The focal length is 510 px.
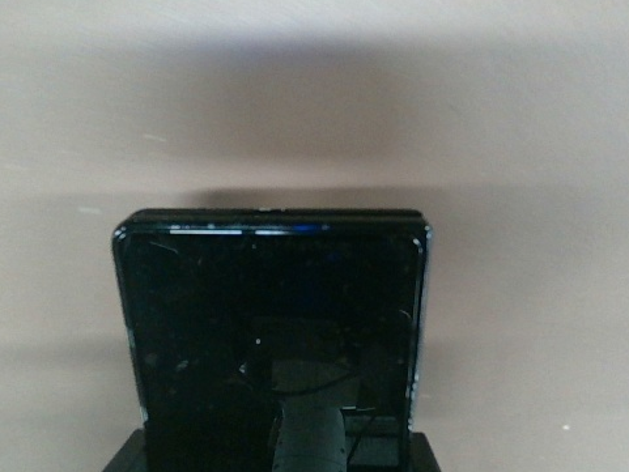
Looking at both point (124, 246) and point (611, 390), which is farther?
point (611, 390)

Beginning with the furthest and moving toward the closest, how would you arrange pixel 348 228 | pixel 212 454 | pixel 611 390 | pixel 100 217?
1. pixel 611 390
2. pixel 100 217
3. pixel 212 454
4. pixel 348 228

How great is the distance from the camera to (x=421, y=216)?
0.379ft

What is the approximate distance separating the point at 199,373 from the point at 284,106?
0.250 ft

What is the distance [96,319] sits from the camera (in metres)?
0.169

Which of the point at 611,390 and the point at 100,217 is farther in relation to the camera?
the point at 611,390

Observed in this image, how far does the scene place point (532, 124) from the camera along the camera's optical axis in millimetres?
146

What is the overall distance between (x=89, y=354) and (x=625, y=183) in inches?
7.21

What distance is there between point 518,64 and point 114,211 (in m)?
0.124

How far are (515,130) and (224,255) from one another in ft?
0.302

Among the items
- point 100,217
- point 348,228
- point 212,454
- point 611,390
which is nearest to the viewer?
point 348,228

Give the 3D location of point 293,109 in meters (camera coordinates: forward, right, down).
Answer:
(0.145, -0.006, -0.036)

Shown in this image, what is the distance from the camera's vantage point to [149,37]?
5.41 inches

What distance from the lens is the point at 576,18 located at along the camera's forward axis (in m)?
0.136

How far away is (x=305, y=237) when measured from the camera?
0.112m

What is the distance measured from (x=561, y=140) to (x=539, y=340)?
69 millimetres

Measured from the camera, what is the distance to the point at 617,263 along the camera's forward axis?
0.532 ft

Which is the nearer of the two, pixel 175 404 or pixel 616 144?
pixel 175 404

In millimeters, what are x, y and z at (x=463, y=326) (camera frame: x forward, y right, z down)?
(170, 51, 31)

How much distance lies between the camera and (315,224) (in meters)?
0.112

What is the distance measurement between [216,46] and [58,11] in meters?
0.042

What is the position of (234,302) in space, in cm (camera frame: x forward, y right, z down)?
(11.8, -1.9, 1.6)

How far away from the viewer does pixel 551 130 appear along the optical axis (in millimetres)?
147
